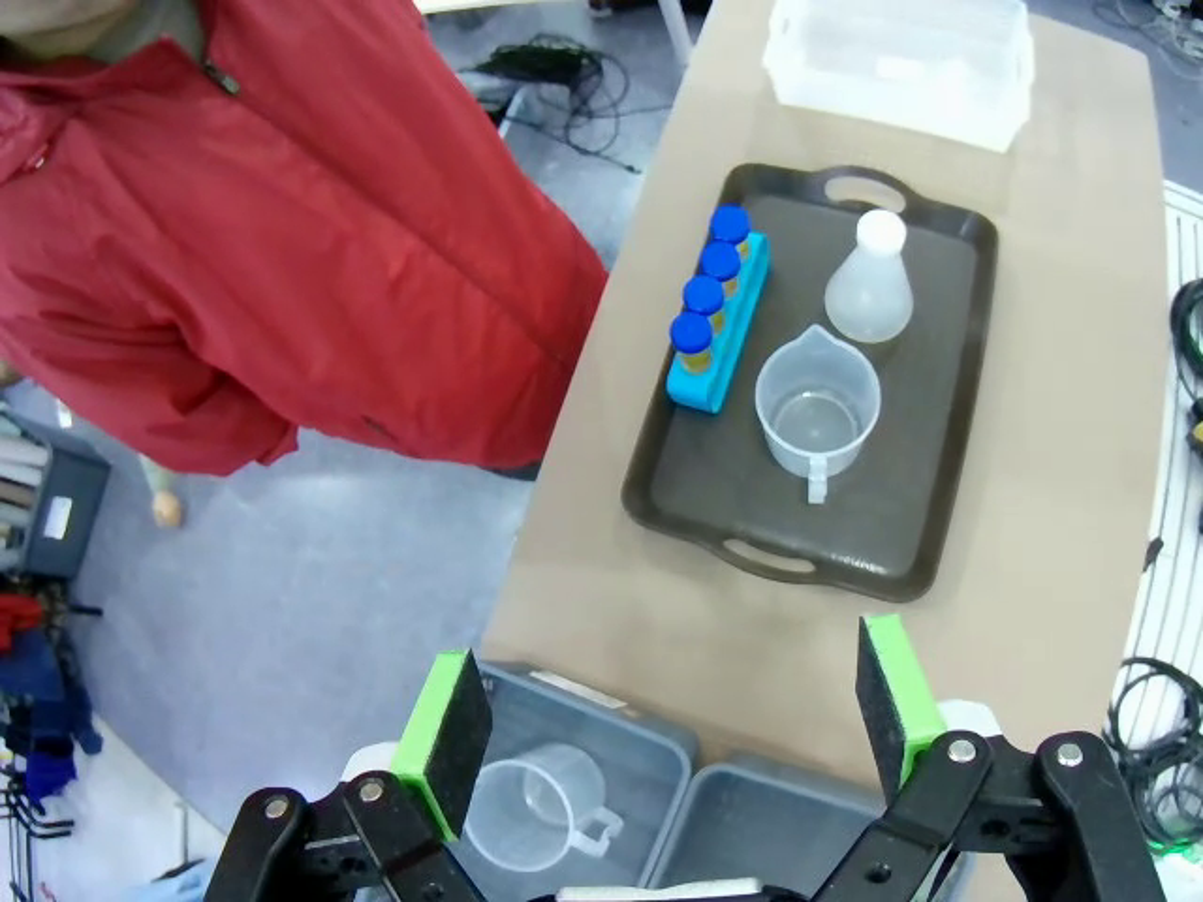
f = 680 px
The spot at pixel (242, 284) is 12 inches above the tabletop.
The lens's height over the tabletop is 24 inches.
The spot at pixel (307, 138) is 13 inches above the tabletop.
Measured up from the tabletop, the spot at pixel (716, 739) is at 0 inches.
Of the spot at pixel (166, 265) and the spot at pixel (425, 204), the spot at pixel (166, 265) is higher.
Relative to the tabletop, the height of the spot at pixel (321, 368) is 8 inches.
